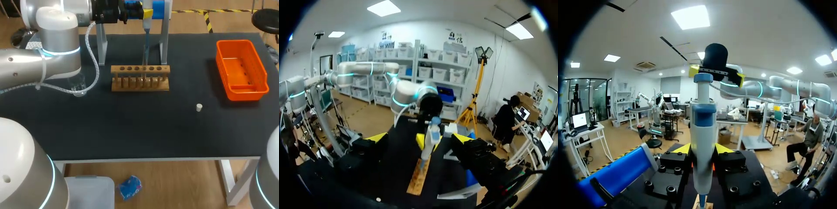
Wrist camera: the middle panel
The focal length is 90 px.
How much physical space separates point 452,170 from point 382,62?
90.4 cm

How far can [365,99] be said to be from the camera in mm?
2607

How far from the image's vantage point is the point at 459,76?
5.457 ft

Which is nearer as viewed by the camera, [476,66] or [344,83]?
[344,83]

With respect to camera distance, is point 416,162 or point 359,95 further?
point 359,95

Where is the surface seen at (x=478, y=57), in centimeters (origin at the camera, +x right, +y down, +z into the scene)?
(131.1, -100.4, 159.7)

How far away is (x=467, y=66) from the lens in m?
1.584

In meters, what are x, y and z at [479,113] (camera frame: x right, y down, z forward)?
(1.746, 0.349, 2.311)

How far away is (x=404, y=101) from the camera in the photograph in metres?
0.422

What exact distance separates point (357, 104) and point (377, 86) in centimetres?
103.8

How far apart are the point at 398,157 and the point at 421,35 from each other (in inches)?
100.88

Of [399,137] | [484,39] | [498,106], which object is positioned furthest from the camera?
[498,106]

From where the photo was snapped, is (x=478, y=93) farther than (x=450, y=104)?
No

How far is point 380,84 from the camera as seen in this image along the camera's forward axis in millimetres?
2188

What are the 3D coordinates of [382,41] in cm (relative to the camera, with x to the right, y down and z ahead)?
(-118.4, -188.2, 225.3)

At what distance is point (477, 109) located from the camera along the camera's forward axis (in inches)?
89.84

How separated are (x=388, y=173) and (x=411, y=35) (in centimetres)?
274.3

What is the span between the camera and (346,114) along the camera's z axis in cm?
189.9

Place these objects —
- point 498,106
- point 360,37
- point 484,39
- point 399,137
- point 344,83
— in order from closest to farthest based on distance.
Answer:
1. point 344,83
2. point 399,137
3. point 484,39
4. point 498,106
5. point 360,37

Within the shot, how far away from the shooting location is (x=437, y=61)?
5.545 feet

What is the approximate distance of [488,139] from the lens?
5.124ft

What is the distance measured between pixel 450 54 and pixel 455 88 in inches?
39.24

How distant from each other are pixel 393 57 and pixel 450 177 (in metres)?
2.278
